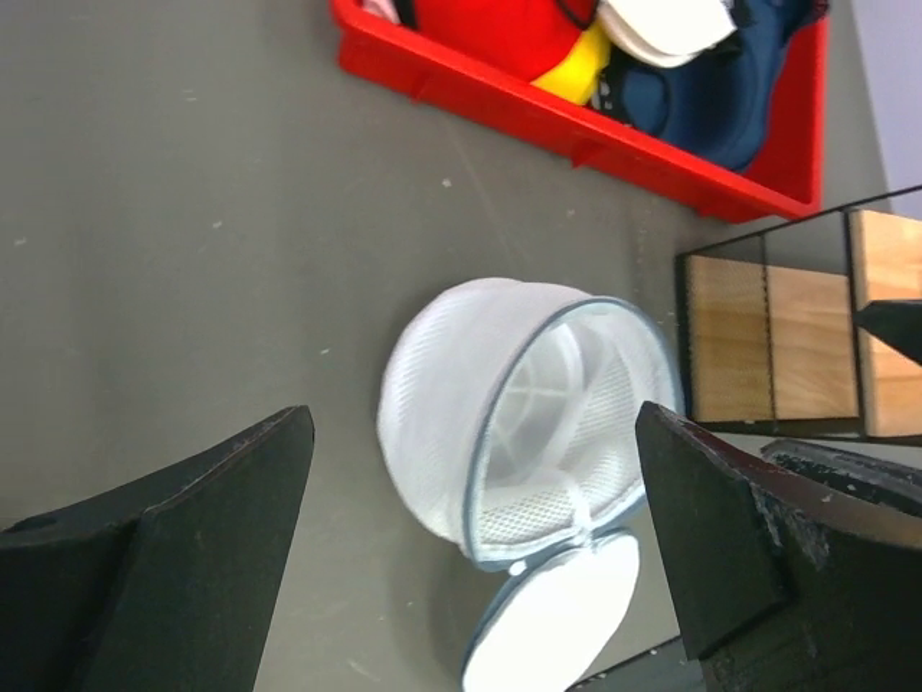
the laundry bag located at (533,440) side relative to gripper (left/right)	Right.
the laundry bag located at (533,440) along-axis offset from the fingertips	5.7 in.
